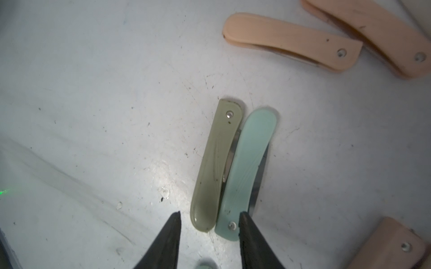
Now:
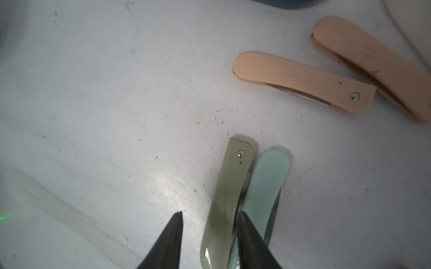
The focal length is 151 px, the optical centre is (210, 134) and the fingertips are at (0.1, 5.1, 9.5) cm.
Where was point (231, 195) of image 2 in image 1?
[220, 153]
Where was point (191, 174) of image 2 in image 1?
[182, 138]
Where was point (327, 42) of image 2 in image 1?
[316, 1]
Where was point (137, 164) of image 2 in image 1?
[130, 131]
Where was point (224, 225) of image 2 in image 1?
[213, 182]
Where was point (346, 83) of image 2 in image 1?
[333, 40]
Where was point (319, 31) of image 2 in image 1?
out of view
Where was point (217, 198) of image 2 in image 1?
[207, 158]
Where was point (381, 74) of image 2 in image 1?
[367, 29]
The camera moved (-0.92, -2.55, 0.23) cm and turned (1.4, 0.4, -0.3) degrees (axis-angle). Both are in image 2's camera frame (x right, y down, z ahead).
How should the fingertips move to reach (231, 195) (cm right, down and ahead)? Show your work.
Match in image 1: (220, 153)
Lens distortion: small
Without the rotation = (220, 153) rotated by (-1.4, -0.4, 0.3) degrees = (219, 157)
Disparity in y = 157 − 195 = -38 px
Pixels from centre = 157 − 134 = 23 px
Depth = (focal length × move down − pixels from centre × move ahead) ÷ disparity = (151 × (-2.55) − 23 × 0.23) ÷ (-38) = (-385.05 − 5.29) ÷ (-38) = -390.34 ÷ (-38) = 10.3 cm
Right of the camera ≈ 1.5 cm
Down from the camera ≈ 3.9 cm
From the fingertips = (right, down, depth) − fingertips = (1.5, 3.9, 10.3) − (0.1, 5.1, 9.5) = (1.4, -1.2, 0.8) cm
Between the fingers? maybe
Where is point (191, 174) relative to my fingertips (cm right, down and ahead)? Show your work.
Match in image 1: (182, 138)
Lens distortion: small
Without the rotation = (182, 138) rotated by (-1.4, -0.4, 0.3) degrees = (181, 142)
Disparity in y = 142 − 174 = -32 px
Pixels from centre = 142 − 134 = 8 px
Depth = (focal length × move down − pixels from centre × move ahead) ÷ disparity = (151 × (-2.55) − 8 × 0.23) ÷ (-32) = (-385.05 − 1.84) ÷ (-32) = -386.89 ÷ (-32) = 12.1 cm
Right of the camera ≈ -1.5 cm
Down from the camera ≈ 3.0 cm
From the fingertips = (right, down, depth) − fingertips = (-1.5, 3.0, 12.1) − (0.1, 5.1, 9.5) = (-1.6, -2.1, 2.6) cm
Between the fingers? no
